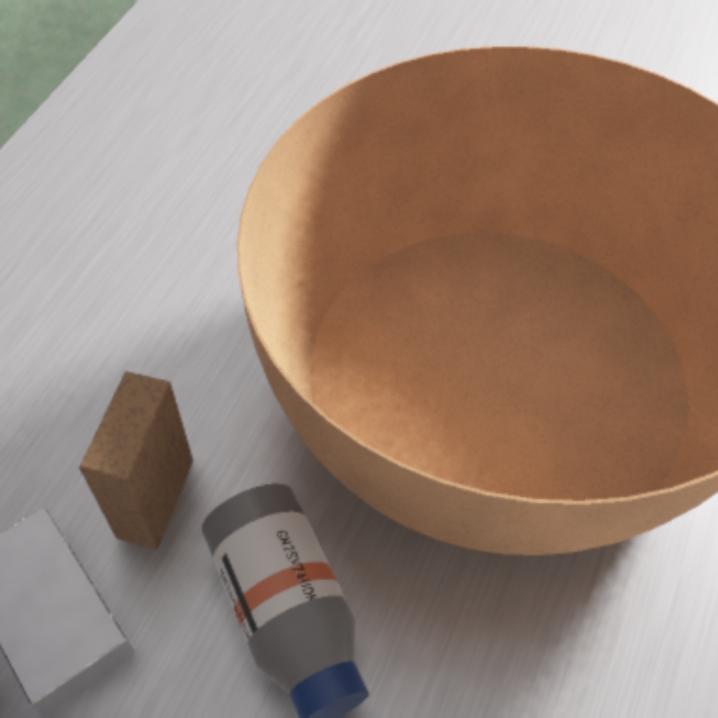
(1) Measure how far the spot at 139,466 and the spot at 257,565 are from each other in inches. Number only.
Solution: 2.5
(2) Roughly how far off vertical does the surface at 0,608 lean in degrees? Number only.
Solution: 90
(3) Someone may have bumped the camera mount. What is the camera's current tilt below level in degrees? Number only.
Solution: 56
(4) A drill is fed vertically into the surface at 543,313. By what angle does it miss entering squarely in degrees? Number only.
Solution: 0
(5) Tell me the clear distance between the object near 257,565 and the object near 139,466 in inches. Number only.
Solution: 0.9
